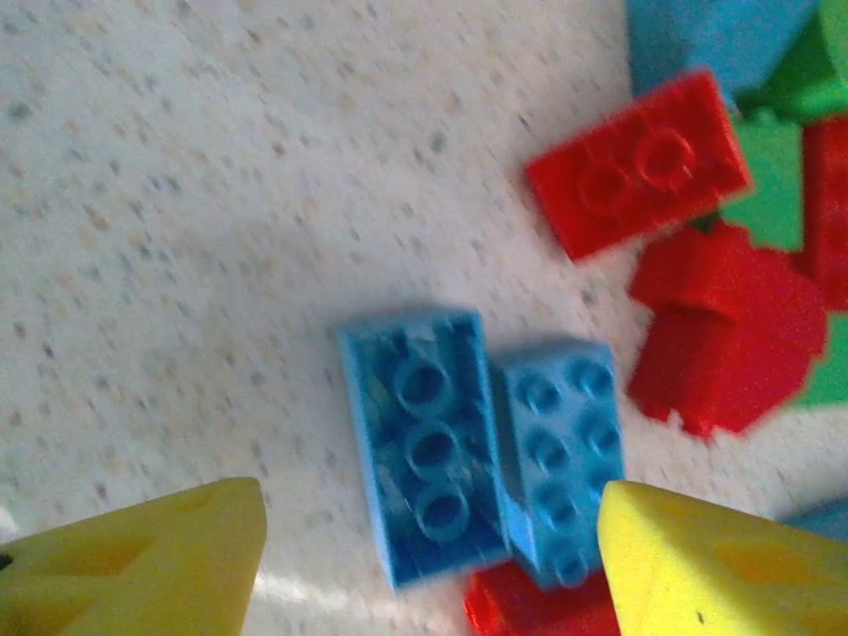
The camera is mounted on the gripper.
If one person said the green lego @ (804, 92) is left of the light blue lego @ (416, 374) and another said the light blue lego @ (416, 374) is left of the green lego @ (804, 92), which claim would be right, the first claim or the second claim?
The second claim
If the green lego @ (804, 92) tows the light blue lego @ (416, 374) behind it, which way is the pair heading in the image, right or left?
Right
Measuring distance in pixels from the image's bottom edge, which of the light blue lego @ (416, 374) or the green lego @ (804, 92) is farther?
The green lego
